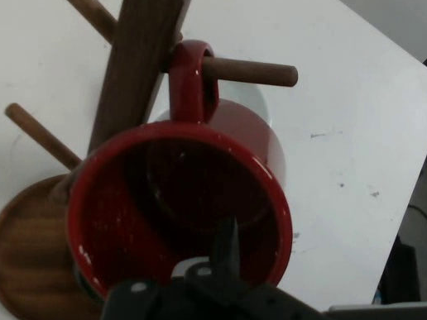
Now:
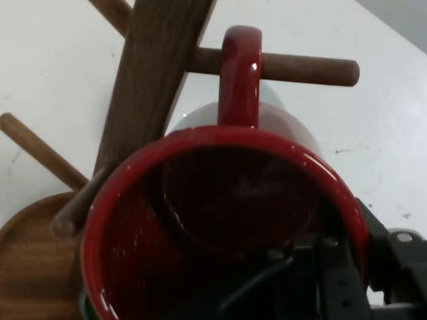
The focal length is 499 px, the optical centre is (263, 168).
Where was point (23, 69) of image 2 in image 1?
[20, 64]
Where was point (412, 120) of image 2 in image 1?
[383, 108]
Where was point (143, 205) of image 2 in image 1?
[128, 181]
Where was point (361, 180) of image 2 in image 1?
[333, 164]
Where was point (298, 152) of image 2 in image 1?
moved
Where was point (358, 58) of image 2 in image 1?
[334, 50]
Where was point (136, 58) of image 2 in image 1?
[120, 62]
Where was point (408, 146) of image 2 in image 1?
[378, 133]
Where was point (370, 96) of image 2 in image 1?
[344, 86]
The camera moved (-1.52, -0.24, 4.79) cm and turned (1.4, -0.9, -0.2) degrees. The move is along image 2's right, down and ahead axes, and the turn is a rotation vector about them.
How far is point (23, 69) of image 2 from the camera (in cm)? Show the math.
In image 1: (20, 64)
Lens distortion: small
Without the rotation = (20, 64) rotated by (-1.4, 0.9, 0.2) degrees = (31, 77)
Shift in x = 31 − 23 = 8 px, too small to triangulate
Depth ≈ 43.2 cm
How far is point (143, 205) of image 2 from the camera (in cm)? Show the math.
In image 1: (128, 181)
Lens distortion: small
Without the rotation = (128, 181) rotated by (-1.4, 0.9, 0.2) degrees = (136, 193)
Shift in y = 193 − 205 = -12 px
Pixels from centre = 193 − 168 = 25 px
Depth = (focal length × move down − pixels from centre × move ahead) / shift = (499 × (-0.24) − 25 × 4.79) / (-12) = (-119.76 − 119.75) / (-12) = -239.51 / (-12) = 20.0 cm
